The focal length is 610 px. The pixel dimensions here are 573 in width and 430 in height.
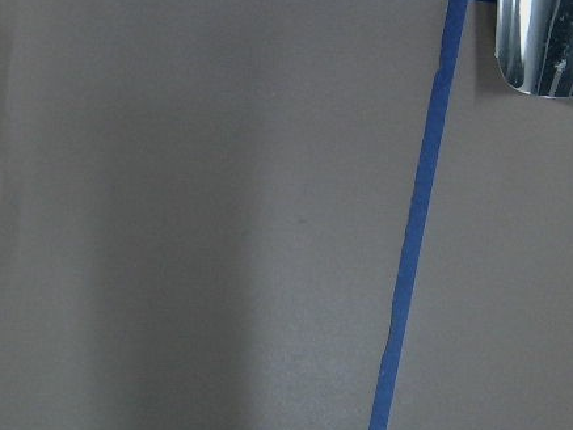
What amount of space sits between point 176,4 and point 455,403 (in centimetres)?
27.4

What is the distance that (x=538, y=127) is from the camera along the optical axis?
332 millimetres

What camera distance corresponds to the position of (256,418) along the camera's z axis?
0.359 m

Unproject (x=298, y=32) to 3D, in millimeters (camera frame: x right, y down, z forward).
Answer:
(6, -101, 329)

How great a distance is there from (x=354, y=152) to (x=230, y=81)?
0.080 m

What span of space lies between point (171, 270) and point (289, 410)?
10.6 centimetres

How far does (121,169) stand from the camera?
0.342m

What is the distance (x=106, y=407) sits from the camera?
0.361 metres

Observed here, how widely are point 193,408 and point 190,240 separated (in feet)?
0.324

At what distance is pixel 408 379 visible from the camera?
0.353 metres

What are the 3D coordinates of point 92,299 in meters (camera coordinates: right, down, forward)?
(-0.113, 0.049, 0.353)

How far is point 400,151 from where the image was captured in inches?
13.23

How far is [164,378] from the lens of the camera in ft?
1.173

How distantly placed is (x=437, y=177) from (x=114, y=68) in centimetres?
19.0

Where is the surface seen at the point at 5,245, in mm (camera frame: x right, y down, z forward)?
(-163, 18, 350)

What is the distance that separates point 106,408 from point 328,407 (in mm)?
130

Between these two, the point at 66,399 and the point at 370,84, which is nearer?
the point at 370,84

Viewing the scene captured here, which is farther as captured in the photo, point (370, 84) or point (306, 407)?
point (306, 407)

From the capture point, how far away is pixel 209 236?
1.136ft

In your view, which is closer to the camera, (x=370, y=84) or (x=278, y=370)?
(x=370, y=84)

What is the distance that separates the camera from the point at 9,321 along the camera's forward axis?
356mm
